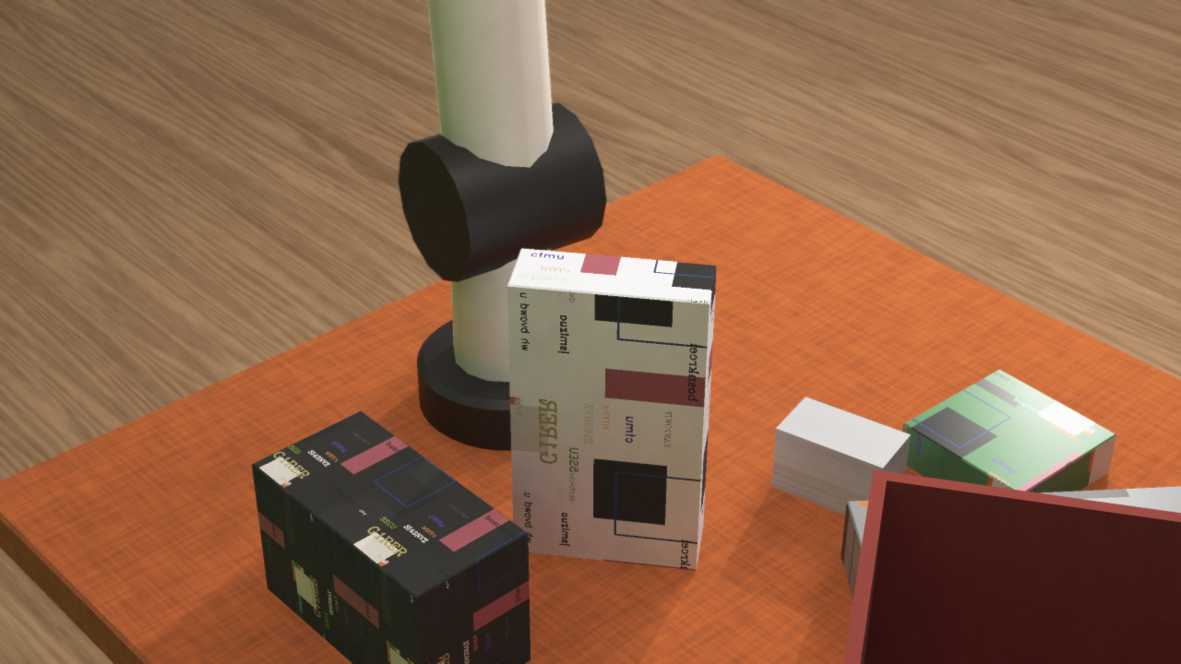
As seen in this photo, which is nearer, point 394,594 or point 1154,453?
point 394,594

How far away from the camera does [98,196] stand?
303.0 cm

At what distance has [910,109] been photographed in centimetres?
331.7

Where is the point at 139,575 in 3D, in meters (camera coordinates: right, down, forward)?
(-0.231, 0.125, 0.915)

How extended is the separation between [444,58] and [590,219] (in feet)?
0.396

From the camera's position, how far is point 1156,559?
78.0 centimetres

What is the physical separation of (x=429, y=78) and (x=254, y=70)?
0.342 metres

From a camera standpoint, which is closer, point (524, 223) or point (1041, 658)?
point (1041, 658)

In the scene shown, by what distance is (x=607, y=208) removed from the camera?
1230mm

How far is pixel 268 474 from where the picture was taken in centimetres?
85.4

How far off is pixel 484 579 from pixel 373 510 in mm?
64

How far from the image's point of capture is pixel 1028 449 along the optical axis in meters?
0.962

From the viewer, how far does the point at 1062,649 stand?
0.820 meters

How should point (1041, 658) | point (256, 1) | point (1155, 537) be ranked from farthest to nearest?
1. point (256, 1)
2. point (1041, 658)
3. point (1155, 537)

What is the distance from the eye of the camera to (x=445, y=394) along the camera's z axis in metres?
0.993

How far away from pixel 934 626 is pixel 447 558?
8.97 inches

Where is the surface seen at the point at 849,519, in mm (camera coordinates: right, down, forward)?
(131, 95, 903)

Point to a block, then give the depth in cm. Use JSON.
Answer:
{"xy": [833, 455], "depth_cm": 94.2}
